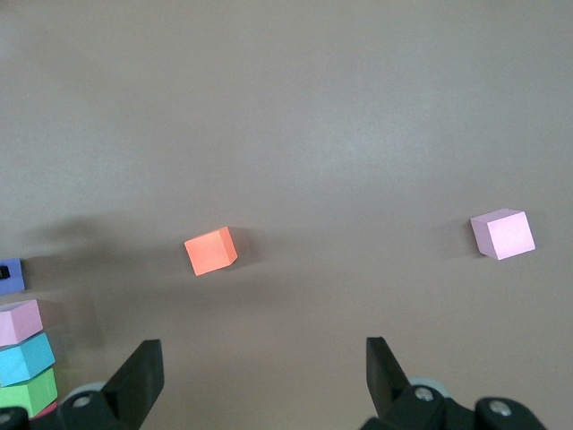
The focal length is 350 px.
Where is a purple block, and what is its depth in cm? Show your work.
Pixel: (11, 268)
Edges: (12, 259), (12, 292)
Size in pixels = 292 - 259 = 33 px
Actual size ~ 6.0 cm
Distance = focal length * actual size / size in pixels = 350 * 6.0 / 33 = 63.6 cm
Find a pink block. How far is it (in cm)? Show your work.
Pixel: (502, 232)
Edges: (496, 211), (509, 256)
Size in pixels = sqrt((509 - 496)**2 + (256 - 211)**2) = 47 px
Actual size ~ 7.4 cm
Distance = focal length * actual size / size in pixels = 350 * 7.4 / 47 = 55.1 cm
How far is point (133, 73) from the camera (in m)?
0.600
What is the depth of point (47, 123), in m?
0.619
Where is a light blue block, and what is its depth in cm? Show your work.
Pixel: (24, 360)
Edges: (17, 344), (30, 378)
Size in pixels = sqrt((30 - 17)**2 + (378 - 344)**2) = 36 px
Actual size ~ 6.6 cm
Distance = focal length * actual size / size in pixels = 350 * 6.6 / 36 = 64.2 cm
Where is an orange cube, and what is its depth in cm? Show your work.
Pixel: (211, 251)
Edges: (205, 233), (218, 268)
Size in pixels = sqrt((218 - 205)**2 + (268 - 233)**2) = 37 px
Actual size ~ 6.0 cm
Distance = focal length * actual size / size in pixels = 350 * 6.0 / 37 = 56.8 cm
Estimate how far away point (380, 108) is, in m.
0.579
